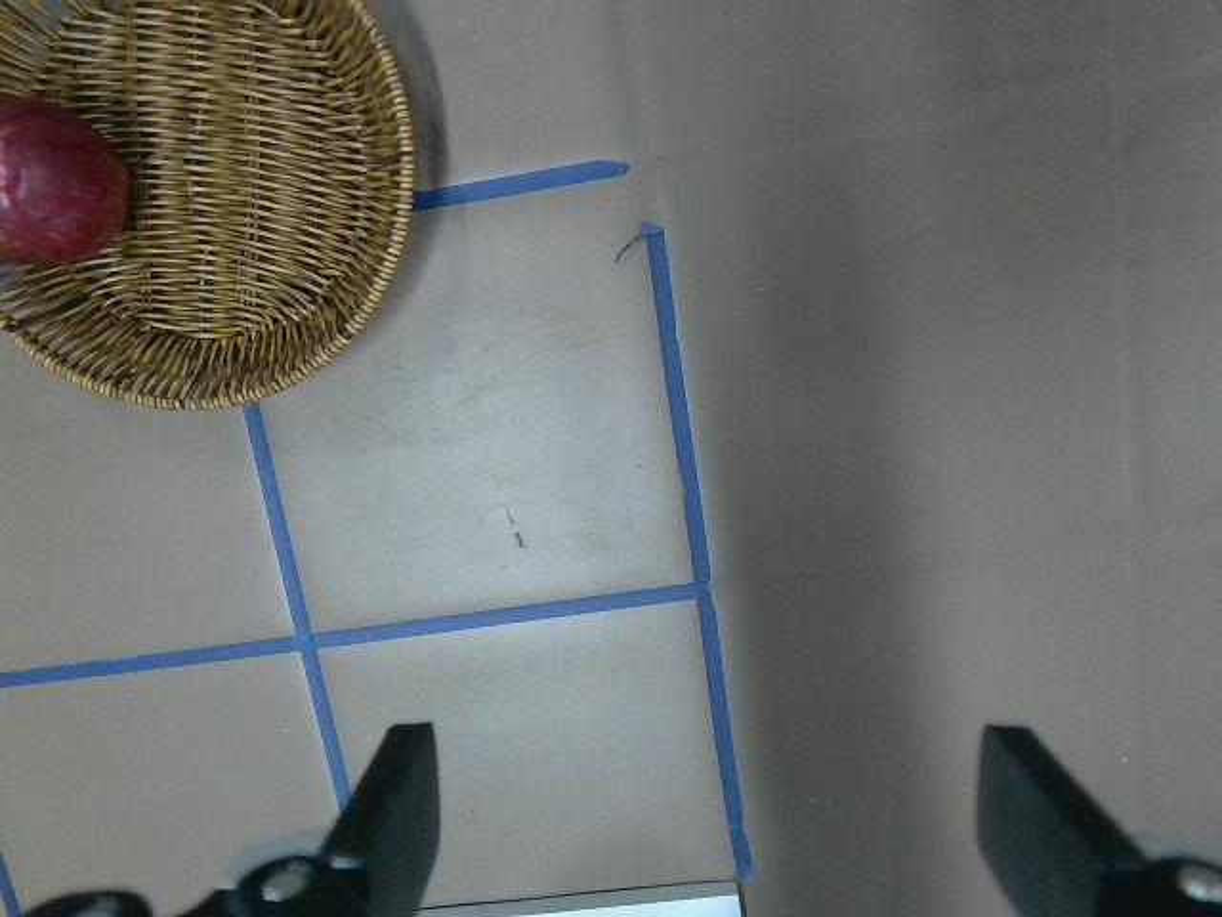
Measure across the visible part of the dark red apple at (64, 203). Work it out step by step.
Actual span ≈ 7.3 cm
Edge pixels: (64, 109), (64, 260)
Span in pixels = 260 - 109 = 151 px
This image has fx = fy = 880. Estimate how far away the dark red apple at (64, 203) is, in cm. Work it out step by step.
Depth = focal length × actual span / span in pixels = 880 × 7.3 / 151 = 42.5 cm
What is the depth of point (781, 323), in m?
0.474
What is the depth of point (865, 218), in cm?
46.1
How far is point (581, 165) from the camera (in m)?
0.461
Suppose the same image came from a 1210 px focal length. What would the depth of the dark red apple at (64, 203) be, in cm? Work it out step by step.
Depth = focal length × actual span / span in pixels = 1210 × 7.3 / 151 = 58.5 cm
